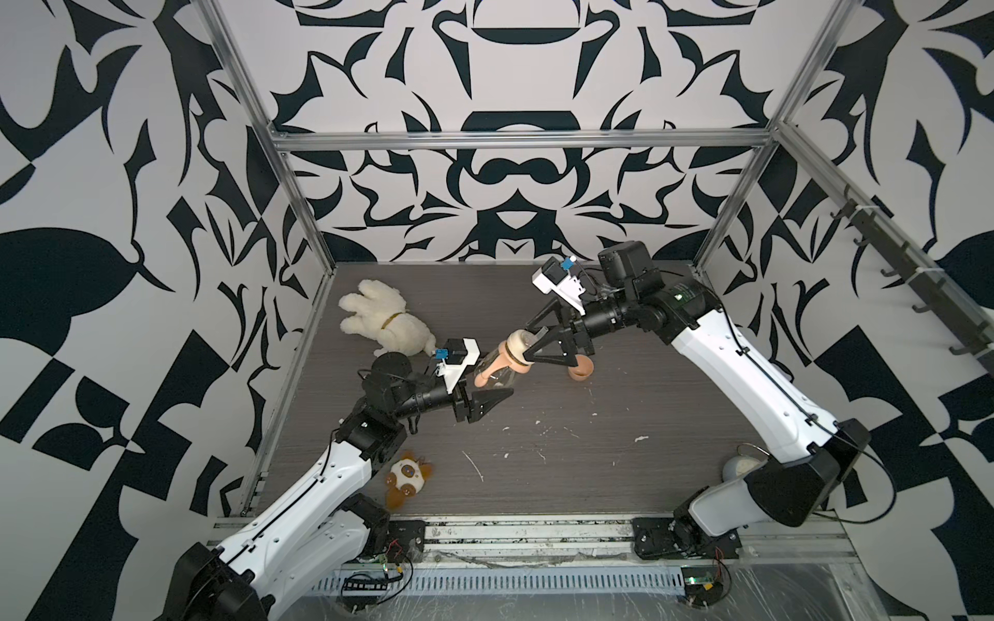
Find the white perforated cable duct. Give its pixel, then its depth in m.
(546, 581), 0.719 m
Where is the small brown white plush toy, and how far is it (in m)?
(407, 477), 0.805 m
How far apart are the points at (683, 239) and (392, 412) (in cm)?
101.5
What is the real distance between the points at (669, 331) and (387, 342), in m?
0.661
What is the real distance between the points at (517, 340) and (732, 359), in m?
0.294
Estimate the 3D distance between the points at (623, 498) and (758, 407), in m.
0.462
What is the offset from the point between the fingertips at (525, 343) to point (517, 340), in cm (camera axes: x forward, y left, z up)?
-0.9, 1.3, 0.6
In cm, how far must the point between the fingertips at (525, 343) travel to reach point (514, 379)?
6.8
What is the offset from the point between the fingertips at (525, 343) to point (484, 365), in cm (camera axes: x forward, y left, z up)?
6.8, 6.8, -4.7
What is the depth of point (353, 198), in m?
1.083
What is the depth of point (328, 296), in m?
1.163
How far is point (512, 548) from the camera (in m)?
0.748
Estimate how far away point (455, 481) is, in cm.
82.9
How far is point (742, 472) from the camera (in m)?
0.804
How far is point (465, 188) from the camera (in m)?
1.073
